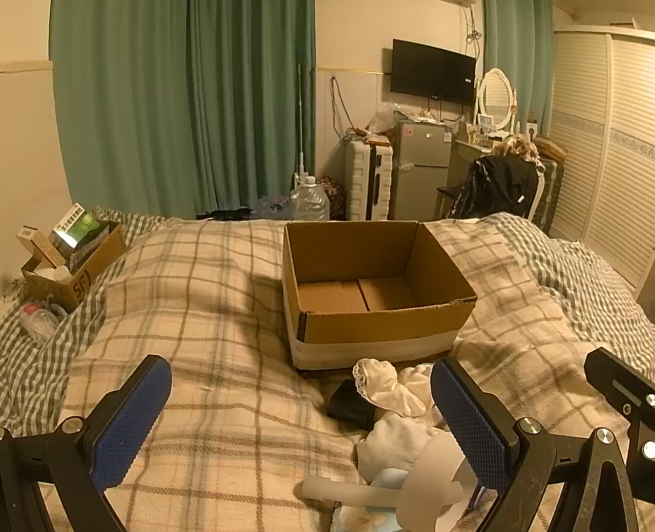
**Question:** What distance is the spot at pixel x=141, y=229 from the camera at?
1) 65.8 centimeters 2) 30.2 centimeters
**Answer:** 1

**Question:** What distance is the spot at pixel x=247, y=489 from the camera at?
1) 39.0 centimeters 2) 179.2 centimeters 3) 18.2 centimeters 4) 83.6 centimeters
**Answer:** 3

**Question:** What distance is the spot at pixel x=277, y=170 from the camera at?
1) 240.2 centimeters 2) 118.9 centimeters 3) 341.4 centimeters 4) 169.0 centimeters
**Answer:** 1

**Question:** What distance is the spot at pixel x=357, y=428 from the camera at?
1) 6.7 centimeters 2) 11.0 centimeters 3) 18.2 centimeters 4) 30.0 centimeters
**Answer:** 4

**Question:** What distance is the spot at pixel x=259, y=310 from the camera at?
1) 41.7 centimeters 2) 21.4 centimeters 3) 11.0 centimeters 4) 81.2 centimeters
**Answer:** 1

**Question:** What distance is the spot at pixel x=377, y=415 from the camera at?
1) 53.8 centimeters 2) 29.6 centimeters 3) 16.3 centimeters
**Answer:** 2

